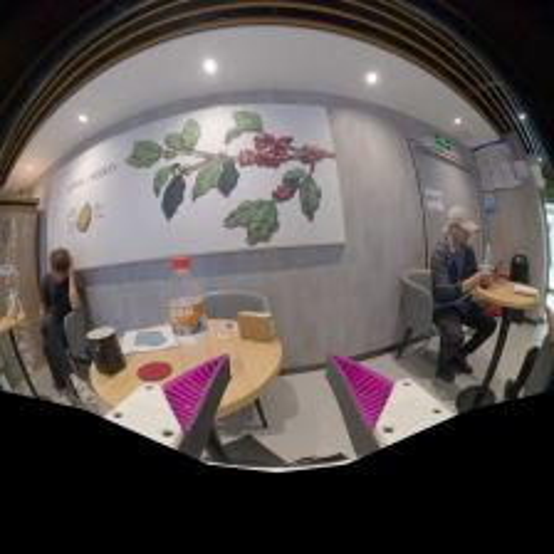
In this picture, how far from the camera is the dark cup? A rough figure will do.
0.4 meters
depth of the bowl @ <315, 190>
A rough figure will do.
No bowl visible
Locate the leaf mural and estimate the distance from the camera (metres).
<236, 174>, 1.4 meters
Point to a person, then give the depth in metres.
<456, 278>, 1.2 meters
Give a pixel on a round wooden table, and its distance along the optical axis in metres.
<248, 369>, 0.4 meters
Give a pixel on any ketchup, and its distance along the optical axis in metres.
No ketchup in this image
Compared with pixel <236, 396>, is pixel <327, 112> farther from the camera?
Yes
